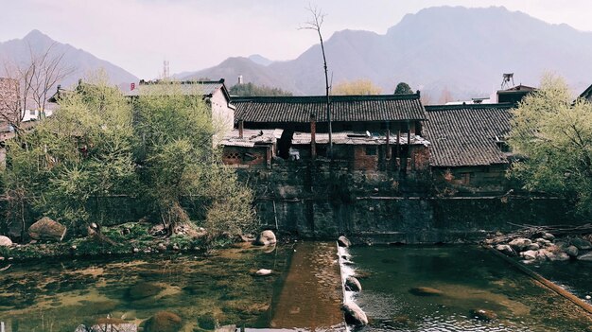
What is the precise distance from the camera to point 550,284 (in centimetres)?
1788

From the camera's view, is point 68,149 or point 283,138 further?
point 283,138

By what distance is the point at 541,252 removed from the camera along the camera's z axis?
22.0 m

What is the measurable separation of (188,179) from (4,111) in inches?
971

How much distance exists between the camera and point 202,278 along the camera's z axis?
19.0m

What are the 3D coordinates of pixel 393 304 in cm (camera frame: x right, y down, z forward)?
(363, 512, 1628)

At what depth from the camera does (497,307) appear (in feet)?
52.1

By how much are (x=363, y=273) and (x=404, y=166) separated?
9.90 metres

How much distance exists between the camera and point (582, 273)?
19406 mm

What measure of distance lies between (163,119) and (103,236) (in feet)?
23.6

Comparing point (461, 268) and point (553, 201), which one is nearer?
point (461, 268)

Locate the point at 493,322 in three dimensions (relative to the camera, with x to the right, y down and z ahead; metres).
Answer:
(6.57, 5.20, 14.62)

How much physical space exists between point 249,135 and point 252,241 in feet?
27.5

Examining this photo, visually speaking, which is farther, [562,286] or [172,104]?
[172,104]

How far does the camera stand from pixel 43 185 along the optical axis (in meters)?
24.0

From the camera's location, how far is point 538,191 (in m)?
26.4

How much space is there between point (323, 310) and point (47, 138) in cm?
1788

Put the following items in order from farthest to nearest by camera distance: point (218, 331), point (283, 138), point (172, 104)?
point (283, 138)
point (172, 104)
point (218, 331)

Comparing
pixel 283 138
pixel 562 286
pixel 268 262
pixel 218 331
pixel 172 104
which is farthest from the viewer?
pixel 283 138

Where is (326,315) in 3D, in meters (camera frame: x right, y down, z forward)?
(1.00, 4.88, 14.33)

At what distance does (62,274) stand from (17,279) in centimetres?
178

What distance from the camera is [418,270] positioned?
803 inches

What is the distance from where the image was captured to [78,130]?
78.6ft
